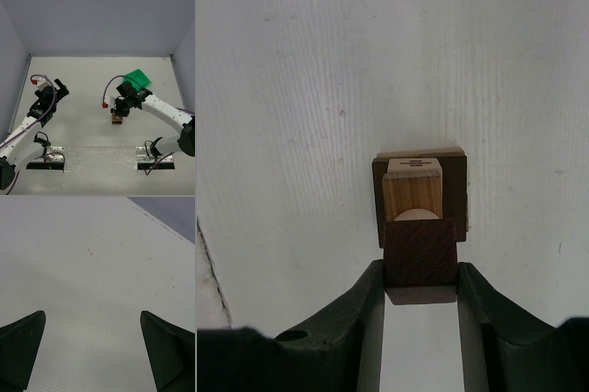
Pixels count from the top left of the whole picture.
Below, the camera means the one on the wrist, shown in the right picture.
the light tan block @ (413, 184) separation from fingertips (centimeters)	4.4
